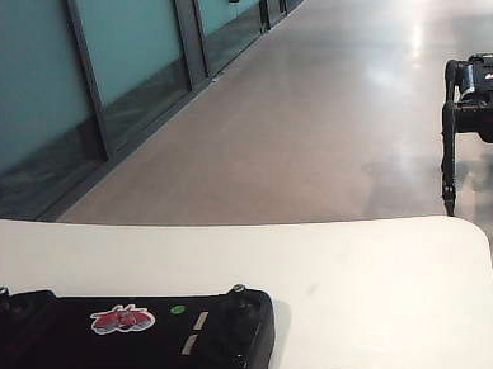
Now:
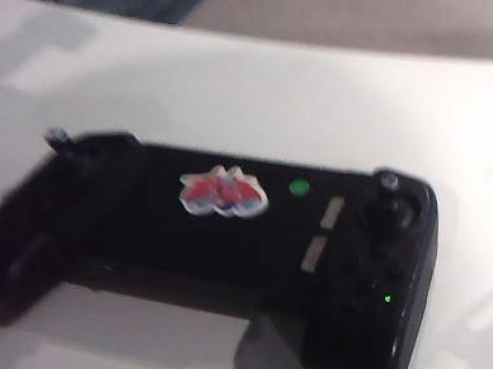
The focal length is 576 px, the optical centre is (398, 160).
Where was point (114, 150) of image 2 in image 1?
[39, 303]
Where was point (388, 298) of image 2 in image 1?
[239, 355]
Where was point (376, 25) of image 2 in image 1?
[237, 222]
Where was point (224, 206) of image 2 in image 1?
[124, 327]
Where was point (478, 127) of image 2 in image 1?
[304, 264]
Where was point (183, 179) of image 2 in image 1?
[93, 316]
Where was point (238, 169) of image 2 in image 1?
[132, 305]
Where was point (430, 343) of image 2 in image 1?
out of view
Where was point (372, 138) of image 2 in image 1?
[229, 280]
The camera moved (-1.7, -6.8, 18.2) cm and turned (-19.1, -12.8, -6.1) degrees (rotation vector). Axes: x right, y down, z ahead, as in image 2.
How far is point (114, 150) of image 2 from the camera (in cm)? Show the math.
In image 1: (39, 303)
Lens distortion: small
Corrected for the turn = (39, 303) rotated by (19.1, 12.8, 6.1) degrees = (201, 75)
Parallax in x = 201 - 114 = 87 px
Pixels from centre = 201 - 398 = -197 px
Depth = (focal length * move right - pixels from centre * move ahead) / parallax = (576 * (-1.7) - (-197) * 18.2) / 87 = (-979.2 - (-3585.4)) / 87 = 2606.2 / 87 = 30.0 cm
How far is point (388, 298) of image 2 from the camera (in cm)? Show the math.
In image 1: (239, 355)
Lens distortion: small
Corrected for the turn = (239, 355) rotated by (19.1, 12.8, 6.1) degrees = (369, 143)
Parallax in y = 143 - 298 = -155 px
Pixels from centre = 143 - 160 = -17 px
Depth = (focal length * move down - pixels from centre * move ahead) / parallax = (576 * (-6.8) - (-17) * 18.2) / (-155) = (-3916.8 - (-309.4)) / (-155) = -3607.4 / (-155) = 23.3 cm
